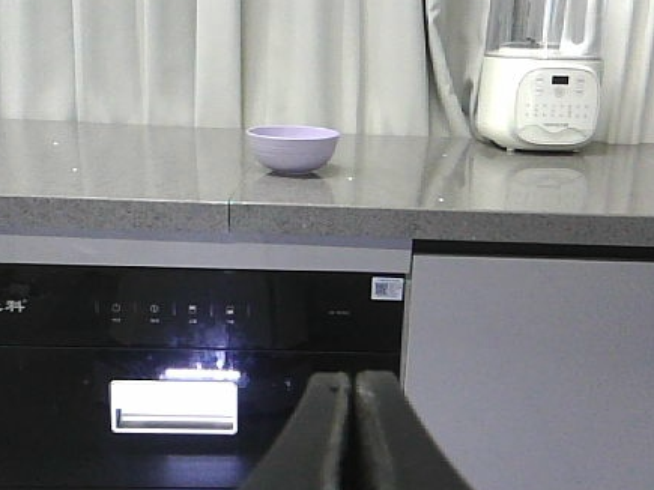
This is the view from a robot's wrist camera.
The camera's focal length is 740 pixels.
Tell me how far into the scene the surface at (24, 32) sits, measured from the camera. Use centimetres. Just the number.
147.3
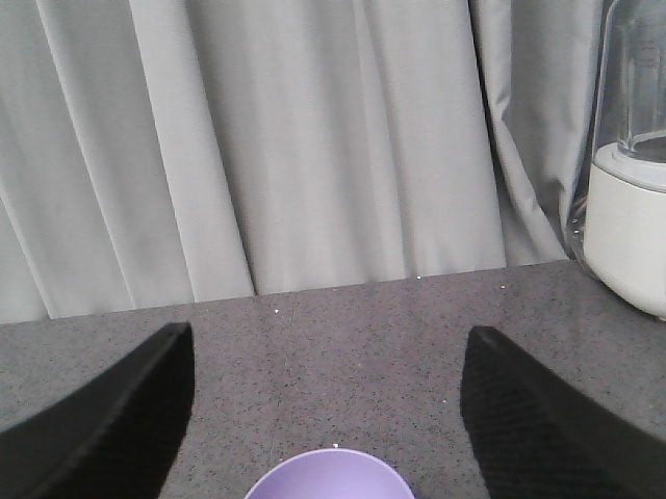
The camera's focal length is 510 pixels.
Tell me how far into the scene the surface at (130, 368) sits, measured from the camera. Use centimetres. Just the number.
9.3
